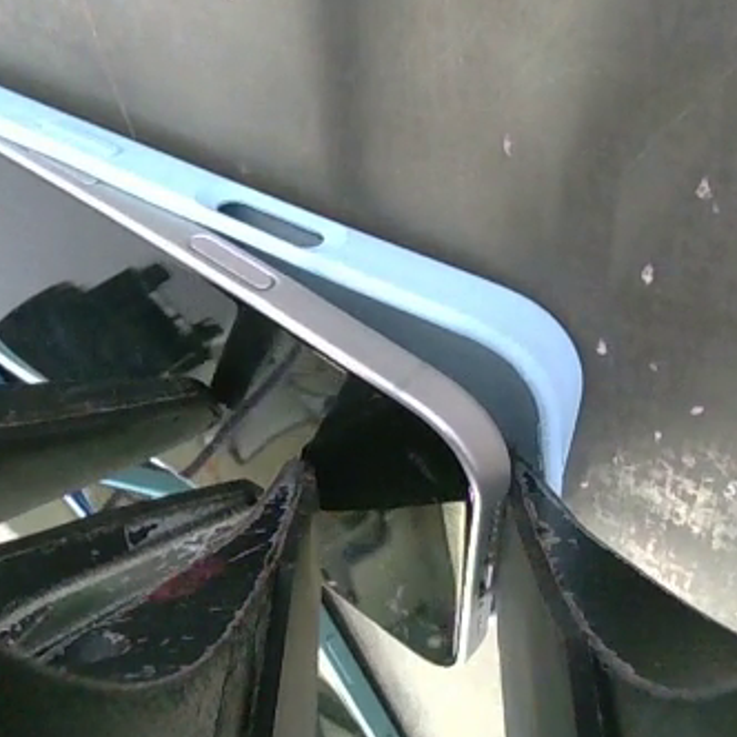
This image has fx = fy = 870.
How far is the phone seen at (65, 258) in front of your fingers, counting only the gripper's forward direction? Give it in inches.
Roughly 1.5 in.
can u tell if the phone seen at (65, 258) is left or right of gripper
Left.
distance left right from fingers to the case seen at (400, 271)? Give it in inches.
0.1 in to the left.
